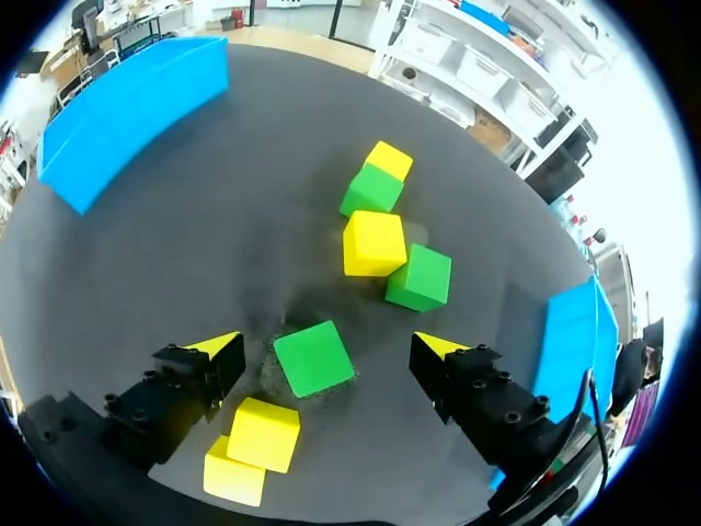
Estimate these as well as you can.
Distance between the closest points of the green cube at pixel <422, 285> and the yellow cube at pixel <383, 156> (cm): 5.0
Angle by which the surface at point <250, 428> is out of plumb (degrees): 88
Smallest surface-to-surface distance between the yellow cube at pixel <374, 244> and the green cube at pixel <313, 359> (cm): 3.5
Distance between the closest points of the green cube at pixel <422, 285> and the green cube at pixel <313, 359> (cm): 4.1
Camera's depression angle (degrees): 66
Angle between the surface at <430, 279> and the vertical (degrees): 85
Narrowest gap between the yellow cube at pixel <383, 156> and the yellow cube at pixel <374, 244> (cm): 3.4
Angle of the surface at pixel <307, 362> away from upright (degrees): 88
